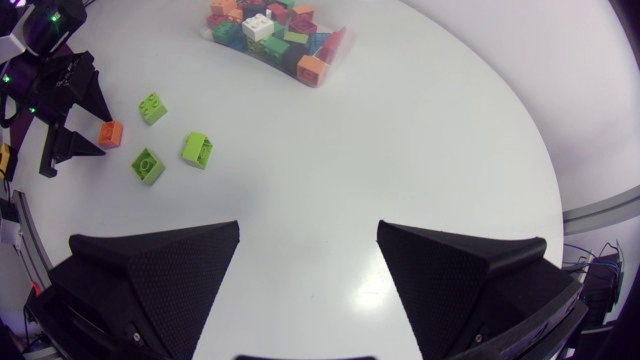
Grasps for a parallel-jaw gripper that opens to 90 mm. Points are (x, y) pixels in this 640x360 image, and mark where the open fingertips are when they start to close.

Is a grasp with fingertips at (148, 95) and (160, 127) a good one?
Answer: Yes

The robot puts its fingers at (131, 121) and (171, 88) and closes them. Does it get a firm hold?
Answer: Yes

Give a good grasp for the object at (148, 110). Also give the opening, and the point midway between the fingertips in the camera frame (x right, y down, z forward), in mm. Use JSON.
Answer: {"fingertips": [[139, 123], [168, 97]], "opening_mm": 54, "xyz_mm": [-215, -80, 250]}

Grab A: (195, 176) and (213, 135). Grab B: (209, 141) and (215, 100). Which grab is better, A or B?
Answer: A

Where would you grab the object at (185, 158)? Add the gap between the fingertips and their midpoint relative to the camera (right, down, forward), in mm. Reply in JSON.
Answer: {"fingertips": [[182, 149], [216, 158]], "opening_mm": 47, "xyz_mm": [-130, -17, 240]}

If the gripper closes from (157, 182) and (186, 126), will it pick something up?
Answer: No

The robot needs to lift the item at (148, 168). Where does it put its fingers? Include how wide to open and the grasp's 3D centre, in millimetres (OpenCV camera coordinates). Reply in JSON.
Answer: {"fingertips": [[142, 190], [165, 150]], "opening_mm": 58, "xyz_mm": [-191, 2, 228]}

